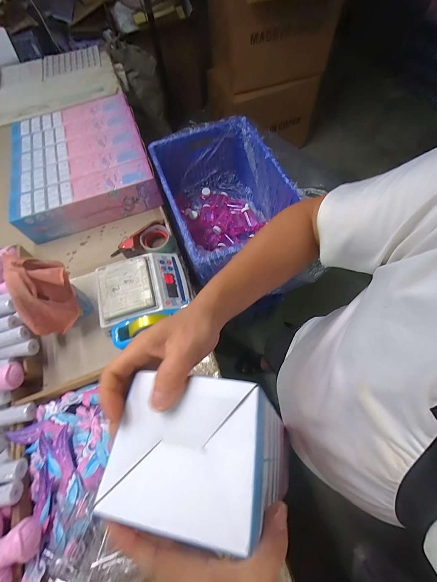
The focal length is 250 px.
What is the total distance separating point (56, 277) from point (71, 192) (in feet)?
1.110

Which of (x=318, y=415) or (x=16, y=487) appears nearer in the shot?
(x=318, y=415)

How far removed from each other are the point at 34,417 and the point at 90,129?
2.907 feet

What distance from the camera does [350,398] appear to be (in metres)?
0.270

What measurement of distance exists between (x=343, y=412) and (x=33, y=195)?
35.96 inches

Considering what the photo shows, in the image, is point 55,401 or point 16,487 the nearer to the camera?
point 16,487

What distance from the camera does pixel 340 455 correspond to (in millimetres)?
285

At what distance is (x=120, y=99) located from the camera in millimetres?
924

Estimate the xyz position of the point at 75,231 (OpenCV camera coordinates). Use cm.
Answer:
(-45.8, -19.0, 80.8)

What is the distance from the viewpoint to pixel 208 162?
3.160ft

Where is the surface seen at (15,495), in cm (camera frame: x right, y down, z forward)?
(-37.4, 37.5, 48.0)

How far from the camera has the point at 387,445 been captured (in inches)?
9.15

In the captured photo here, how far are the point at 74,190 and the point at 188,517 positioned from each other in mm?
825

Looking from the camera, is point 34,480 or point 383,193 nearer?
point 383,193

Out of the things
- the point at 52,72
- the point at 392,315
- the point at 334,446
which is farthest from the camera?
the point at 52,72

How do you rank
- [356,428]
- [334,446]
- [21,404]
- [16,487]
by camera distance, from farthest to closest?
[21,404], [16,487], [334,446], [356,428]

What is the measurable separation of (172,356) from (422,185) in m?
0.236

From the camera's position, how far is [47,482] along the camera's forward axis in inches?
19.55

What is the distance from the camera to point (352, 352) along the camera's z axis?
10.37 inches

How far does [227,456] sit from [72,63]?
6.478ft

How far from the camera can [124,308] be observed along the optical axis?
2.009 feet

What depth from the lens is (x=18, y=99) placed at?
1.270 m

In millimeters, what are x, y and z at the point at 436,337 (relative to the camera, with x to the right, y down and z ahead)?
(151, 32, 176)
